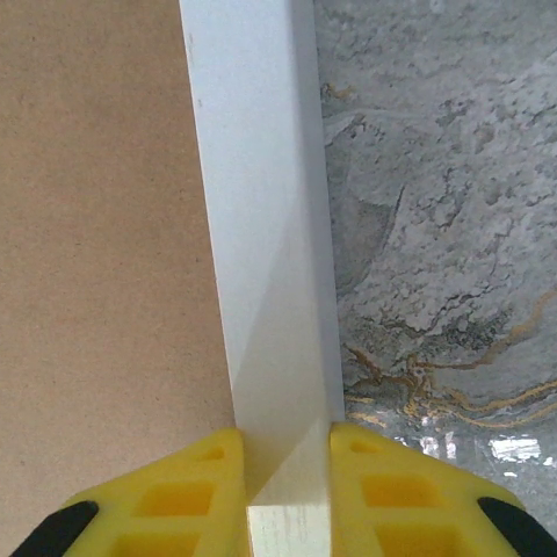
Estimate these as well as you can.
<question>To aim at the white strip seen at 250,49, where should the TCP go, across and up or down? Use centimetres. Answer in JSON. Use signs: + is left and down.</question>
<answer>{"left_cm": 0.6, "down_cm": -7.4}</answer>
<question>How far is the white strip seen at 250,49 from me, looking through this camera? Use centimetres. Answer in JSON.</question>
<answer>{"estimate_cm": 7.7}</answer>
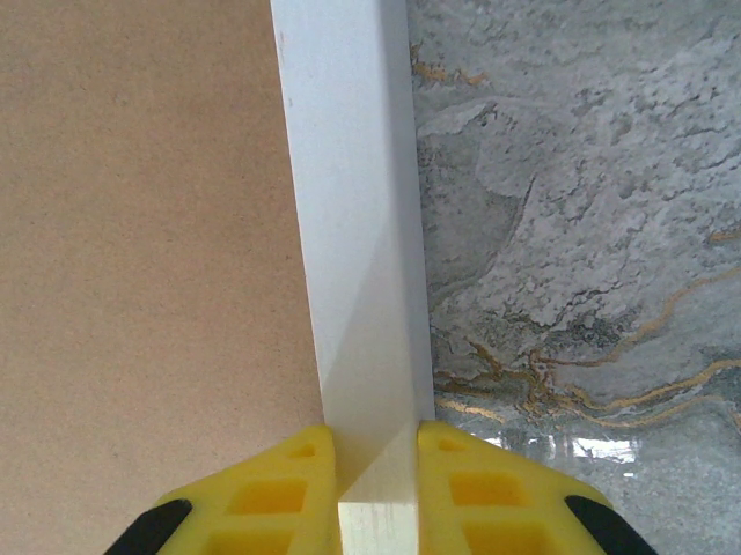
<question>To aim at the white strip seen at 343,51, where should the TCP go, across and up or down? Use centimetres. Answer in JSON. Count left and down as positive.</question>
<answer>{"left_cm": 0.6, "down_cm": -7.4}</answer>
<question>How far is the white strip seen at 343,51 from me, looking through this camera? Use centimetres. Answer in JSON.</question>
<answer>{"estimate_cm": 7.7}</answer>
